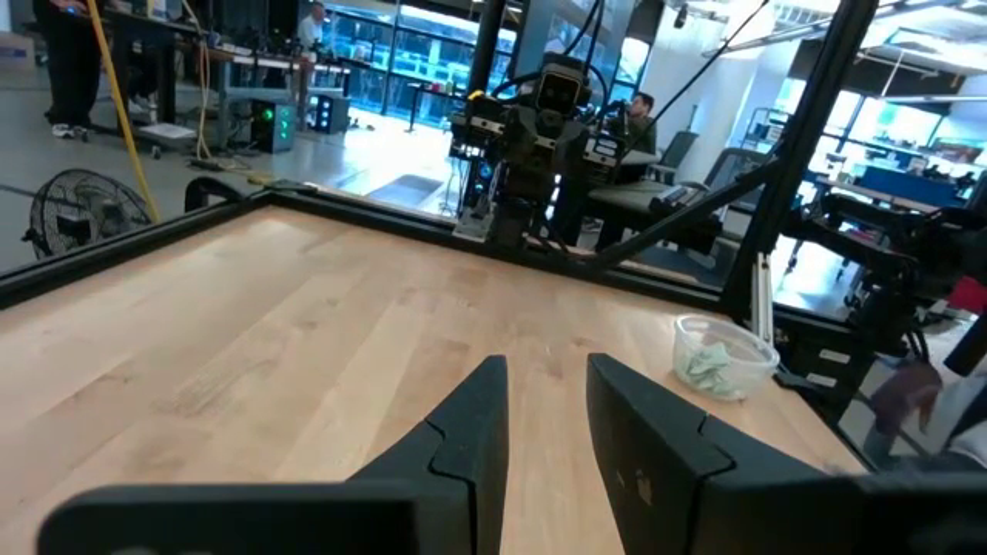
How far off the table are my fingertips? 0.184 meters.
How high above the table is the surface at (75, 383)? 0.000 meters.
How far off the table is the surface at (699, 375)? 0.017 meters.
